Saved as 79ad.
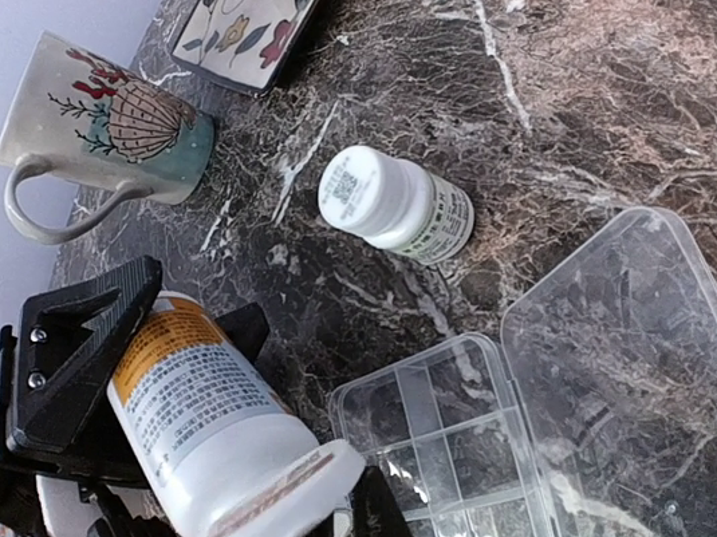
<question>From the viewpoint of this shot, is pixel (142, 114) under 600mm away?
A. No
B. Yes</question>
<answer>B.</answer>
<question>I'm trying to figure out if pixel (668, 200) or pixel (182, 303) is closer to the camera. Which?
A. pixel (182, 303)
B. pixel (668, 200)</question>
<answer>B.</answer>
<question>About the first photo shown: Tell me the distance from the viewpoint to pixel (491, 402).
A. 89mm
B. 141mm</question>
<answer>B.</answer>
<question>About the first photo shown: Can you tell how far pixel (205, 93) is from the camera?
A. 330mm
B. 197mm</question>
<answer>A.</answer>
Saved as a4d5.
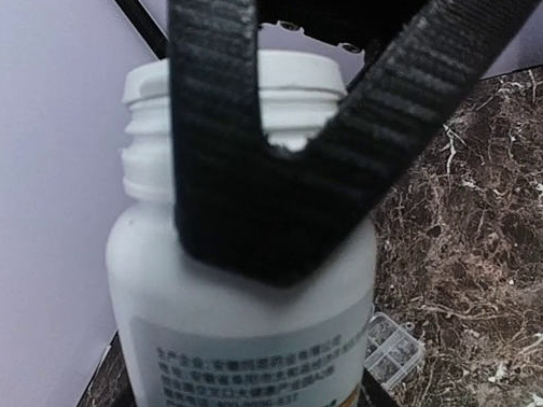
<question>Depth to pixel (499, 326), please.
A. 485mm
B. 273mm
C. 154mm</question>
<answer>B.</answer>
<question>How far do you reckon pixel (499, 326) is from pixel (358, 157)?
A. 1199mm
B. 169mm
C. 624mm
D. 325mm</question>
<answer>D.</answer>
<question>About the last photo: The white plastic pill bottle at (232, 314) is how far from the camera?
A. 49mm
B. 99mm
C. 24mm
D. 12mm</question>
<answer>A.</answer>
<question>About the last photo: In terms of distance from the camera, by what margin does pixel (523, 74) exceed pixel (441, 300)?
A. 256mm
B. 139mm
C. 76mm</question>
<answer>B.</answer>
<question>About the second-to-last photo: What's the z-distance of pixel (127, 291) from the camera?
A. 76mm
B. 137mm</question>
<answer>B.</answer>
